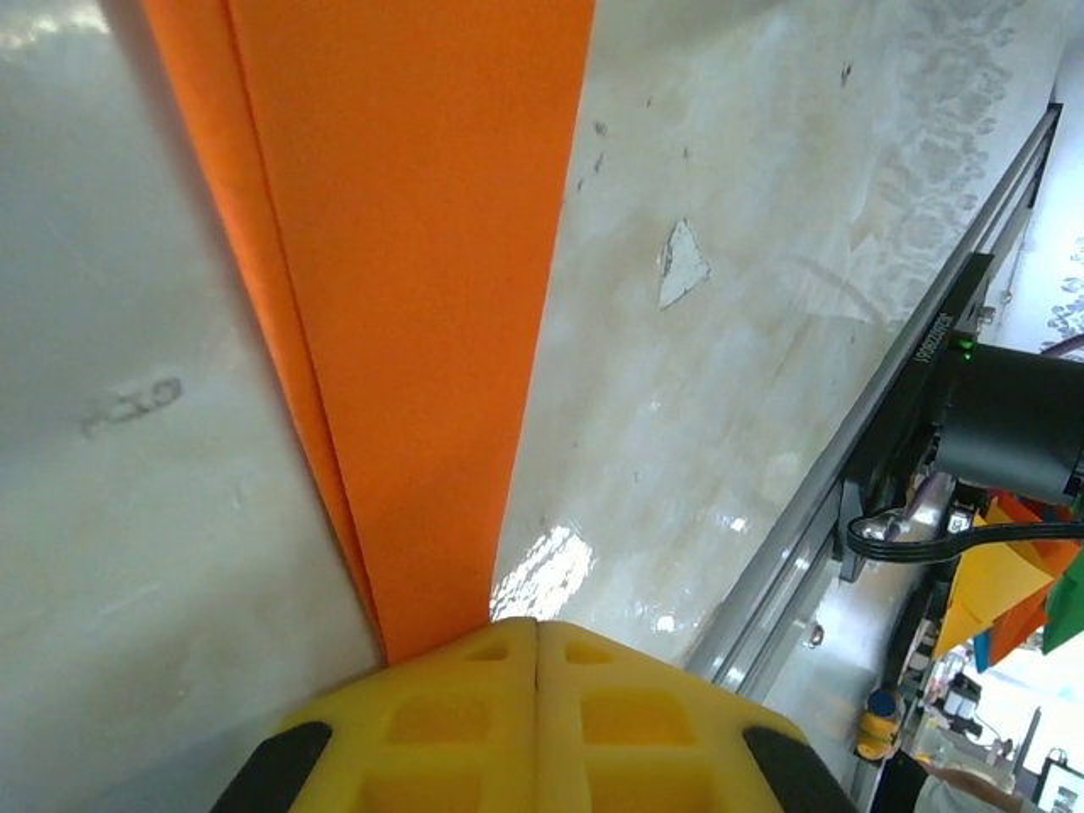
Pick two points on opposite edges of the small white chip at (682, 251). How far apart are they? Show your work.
Real span ≈ 1.2 cm
Endpoints: (681, 219), (684, 293)
Span in pixels = √((684 − 681)² + (293 − 219)²) = 74 px
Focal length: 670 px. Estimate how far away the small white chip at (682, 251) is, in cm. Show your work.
Depth = focal length × real span / span in pixels = 670 × 1.2 / 74 = 10.9 cm
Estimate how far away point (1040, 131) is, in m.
0.427
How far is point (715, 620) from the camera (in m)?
0.173
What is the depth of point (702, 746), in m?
0.061
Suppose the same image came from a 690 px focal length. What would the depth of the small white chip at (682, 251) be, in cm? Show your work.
Depth = focal length × real span / span in pixels = 690 × 1.2 / 74 = 11.2 cm
